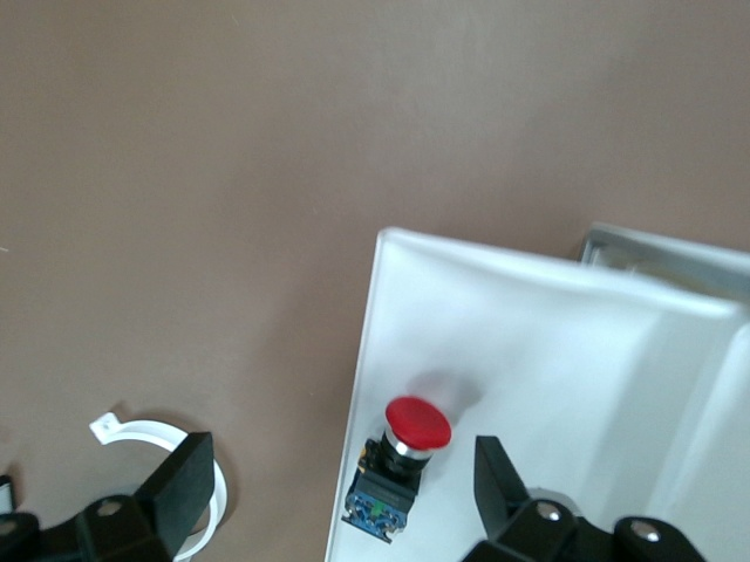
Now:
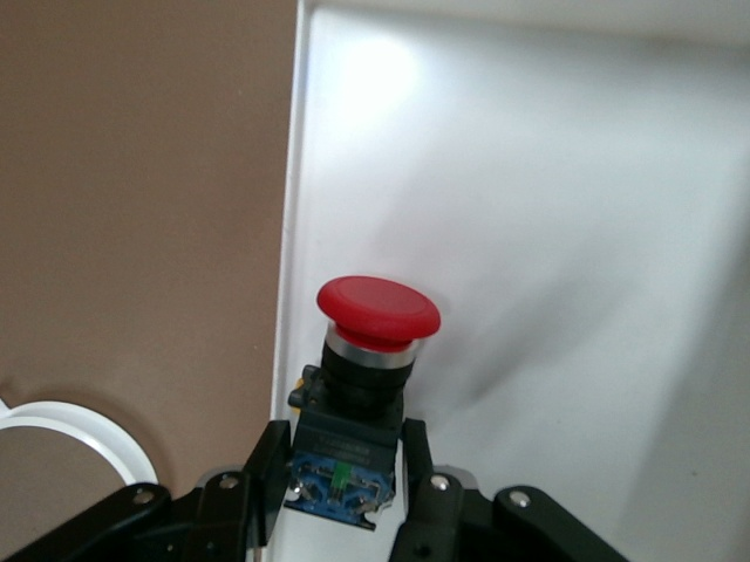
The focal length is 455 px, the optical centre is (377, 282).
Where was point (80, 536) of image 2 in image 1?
on the gripper
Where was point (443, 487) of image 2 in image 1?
on the gripper
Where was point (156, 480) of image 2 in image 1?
[225, 488]
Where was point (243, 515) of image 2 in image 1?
on the gripper
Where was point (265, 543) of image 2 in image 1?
on the gripper
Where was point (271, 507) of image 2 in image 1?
on the gripper
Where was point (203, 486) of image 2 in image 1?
on the gripper
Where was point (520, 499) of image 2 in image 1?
on the gripper
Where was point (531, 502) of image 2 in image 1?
on the gripper
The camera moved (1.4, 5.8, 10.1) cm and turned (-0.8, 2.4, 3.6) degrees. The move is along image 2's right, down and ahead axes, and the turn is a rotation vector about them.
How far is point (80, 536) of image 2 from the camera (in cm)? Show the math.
Match in image 1: it moves with the camera, so can't triangulate
Depth ≈ 9.6 cm
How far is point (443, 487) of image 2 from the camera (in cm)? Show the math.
Match in image 1: it moves with the camera, so can't triangulate
Depth ≈ 11.4 cm
